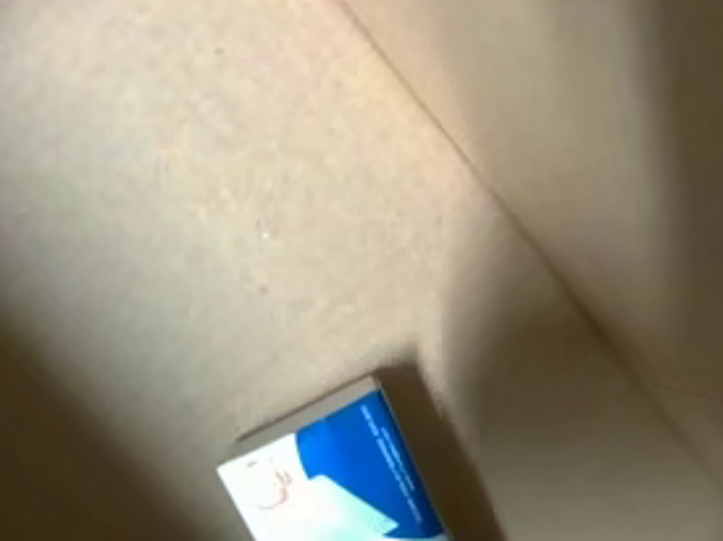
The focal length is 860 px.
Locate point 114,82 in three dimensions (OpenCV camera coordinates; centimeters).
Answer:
(-4.2, -3.2, 15.5)

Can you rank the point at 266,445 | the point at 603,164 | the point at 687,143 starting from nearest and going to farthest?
the point at 687,143, the point at 603,164, the point at 266,445

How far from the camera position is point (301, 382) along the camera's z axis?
0.514 feet

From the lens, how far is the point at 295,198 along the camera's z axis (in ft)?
0.512

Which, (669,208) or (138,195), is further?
(138,195)

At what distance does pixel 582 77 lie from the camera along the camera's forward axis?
91 mm

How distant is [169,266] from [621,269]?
7.9 cm

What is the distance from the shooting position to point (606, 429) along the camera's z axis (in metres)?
0.159

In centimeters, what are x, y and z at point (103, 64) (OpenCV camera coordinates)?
(-4.4, -3.5, 15.4)

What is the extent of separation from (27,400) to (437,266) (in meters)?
0.077

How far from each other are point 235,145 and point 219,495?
6.3 centimetres

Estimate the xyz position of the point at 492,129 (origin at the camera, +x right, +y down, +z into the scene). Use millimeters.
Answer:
(20, -21, 129)

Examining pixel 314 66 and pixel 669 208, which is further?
pixel 314 66

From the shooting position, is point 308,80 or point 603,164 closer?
point 603,164

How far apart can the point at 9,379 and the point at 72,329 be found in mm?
14

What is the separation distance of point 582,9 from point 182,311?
0.317 ft

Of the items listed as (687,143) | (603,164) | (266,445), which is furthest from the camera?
(266,445)

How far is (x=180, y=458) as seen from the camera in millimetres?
156

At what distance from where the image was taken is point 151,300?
0.155 meters

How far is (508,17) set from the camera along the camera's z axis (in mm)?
96

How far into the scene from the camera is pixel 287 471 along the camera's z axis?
0.140 meters

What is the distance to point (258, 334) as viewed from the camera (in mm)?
156

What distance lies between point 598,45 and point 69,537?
0.126 metres
